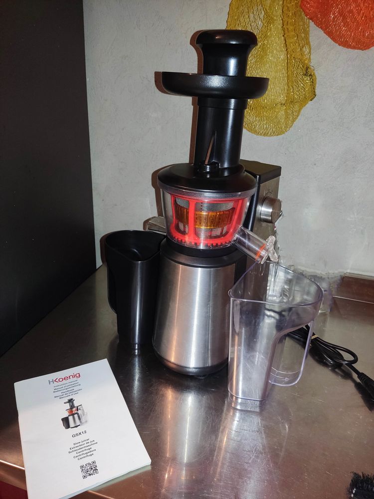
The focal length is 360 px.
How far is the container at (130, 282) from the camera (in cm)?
69.3
